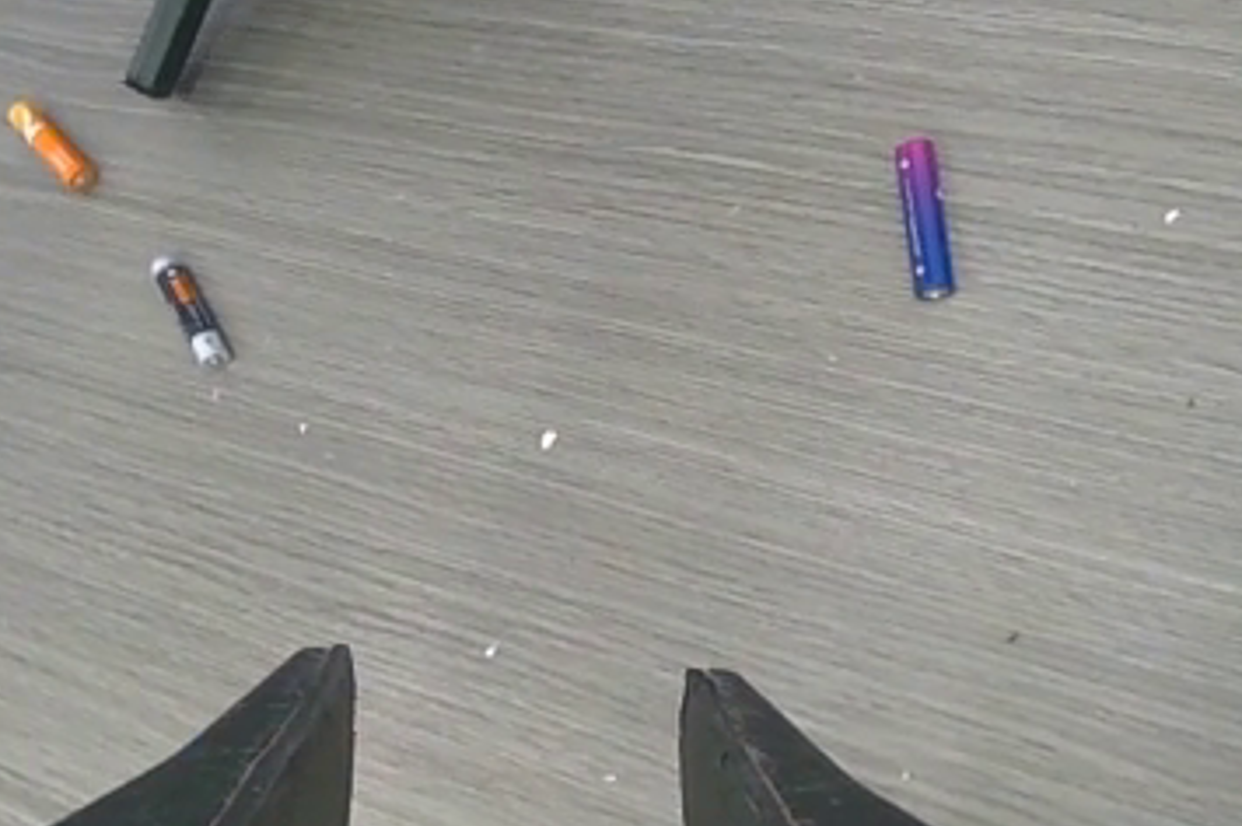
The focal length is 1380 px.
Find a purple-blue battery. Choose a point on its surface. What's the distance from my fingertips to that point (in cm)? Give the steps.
Where the fingertips would meet: pixel (511, 693), depth ≈ 14.9 cm
Purple-blue battery: pixel (918, 159), depth ≈ 36.0 cm
Forward = object depth - fingertip depth = 36.0 - 14.9 = 21.1 cm
Right of the fingertips ≈ 10.3 cm
Down from the fingertips ≈ -11.5 cm
Straight-line distance = √(forward² + right² + down²) = √(21.1² + 10.3² + (-11.5)²) = 26.1 cm
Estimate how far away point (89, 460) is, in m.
0.444
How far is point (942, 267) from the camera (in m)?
0.353
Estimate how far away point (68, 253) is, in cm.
46.5
